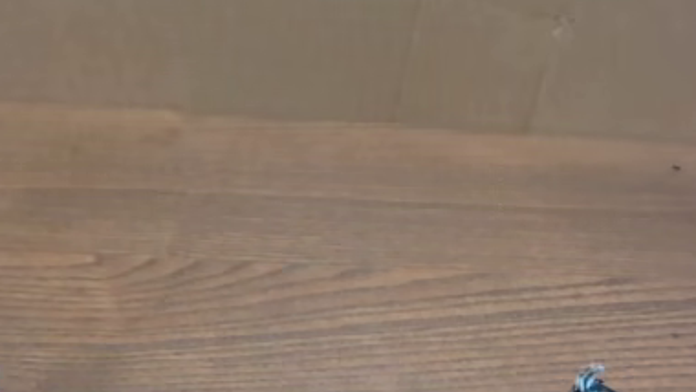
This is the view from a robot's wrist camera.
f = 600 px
* **the spot at (268,202) distance to camera (mm):** 468
* **the spot at (319,193) depth from viewpoint (mm):** 491
* **greater camera distance (the spot at (418,202), the spot at (678,37)):** spot at (678,37)
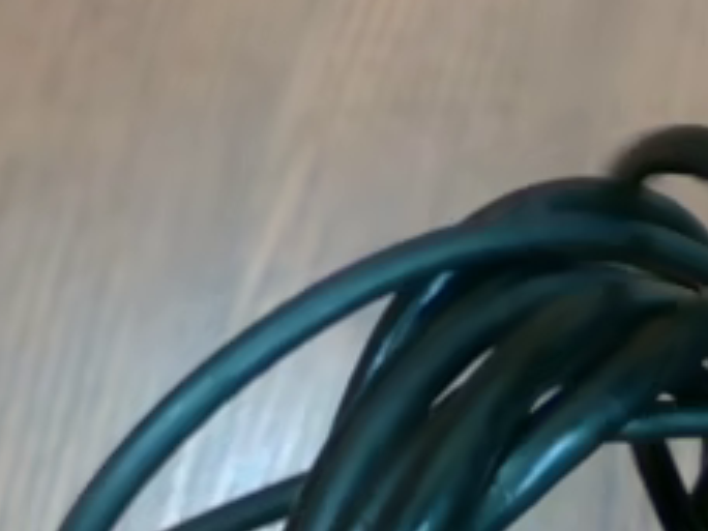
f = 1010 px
* **the spot at (374,504) distance to camera (mm):** 85
* **the spot at (513,76) depth from viewpoint (mm):** 446
* **greater camera distance (the spot at (681,246), the spot at (610,492)):** spot at (610,492)
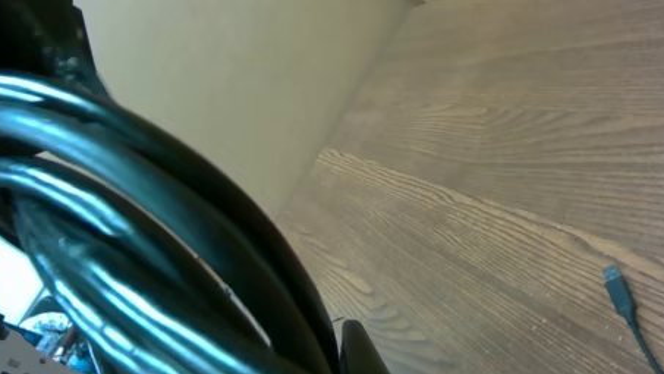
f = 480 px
* **the spot at (343,269) distance to camera (mm):** 716
* **the spot at (2,339) depth from viewpoint (mm):** 373
* **greater camera distance (the spot at (153,242), the spot at (346,233)):** spot at (346,233)
